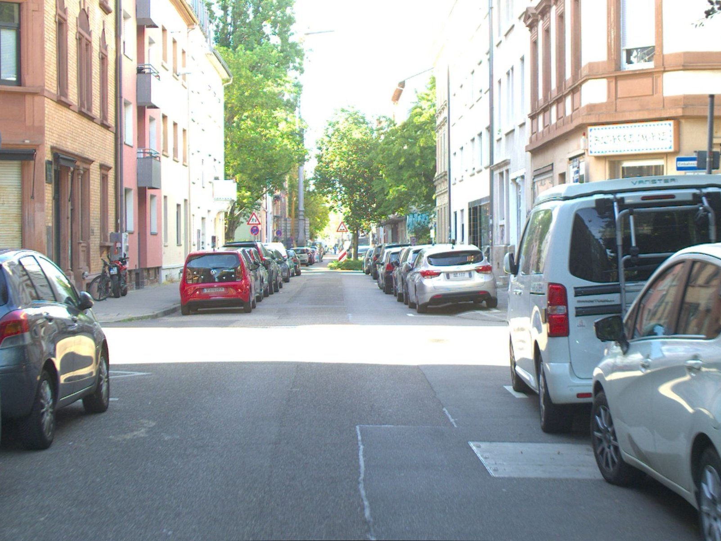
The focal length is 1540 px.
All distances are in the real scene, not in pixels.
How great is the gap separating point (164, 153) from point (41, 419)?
42.7 meters

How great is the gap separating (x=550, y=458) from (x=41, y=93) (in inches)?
977

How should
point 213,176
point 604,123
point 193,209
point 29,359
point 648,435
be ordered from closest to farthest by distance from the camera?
point 648,435
point 29,359
point 604,123
point 193,209
point 213,176

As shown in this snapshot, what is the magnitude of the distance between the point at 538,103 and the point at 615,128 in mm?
13363

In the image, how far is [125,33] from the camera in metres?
44.6

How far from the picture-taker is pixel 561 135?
3897 cm

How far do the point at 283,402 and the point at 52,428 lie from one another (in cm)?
346

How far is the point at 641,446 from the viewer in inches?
355

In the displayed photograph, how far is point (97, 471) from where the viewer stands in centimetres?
1027

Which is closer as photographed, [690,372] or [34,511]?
[690,372]

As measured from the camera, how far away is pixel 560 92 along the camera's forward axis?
4032 cm

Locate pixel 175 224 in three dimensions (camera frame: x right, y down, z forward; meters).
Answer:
(-6.73, -1.66, 55.94)

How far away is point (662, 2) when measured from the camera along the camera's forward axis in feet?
105

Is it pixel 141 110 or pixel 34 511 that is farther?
pixel 141 110

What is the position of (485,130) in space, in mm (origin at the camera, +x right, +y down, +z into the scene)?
(5064, -5603, 62318)

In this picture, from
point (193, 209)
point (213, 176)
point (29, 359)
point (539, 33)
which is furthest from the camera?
point (213, 176)

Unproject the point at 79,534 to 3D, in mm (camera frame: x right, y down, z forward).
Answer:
(-1465, 1362, 8035)

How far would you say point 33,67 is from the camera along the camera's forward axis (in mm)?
33728

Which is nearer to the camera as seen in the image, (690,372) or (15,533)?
(690,372)

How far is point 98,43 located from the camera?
3978 cm

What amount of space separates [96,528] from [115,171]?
35000 millimetres

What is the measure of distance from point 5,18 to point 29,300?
27.5 metres

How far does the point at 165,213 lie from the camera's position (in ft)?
181
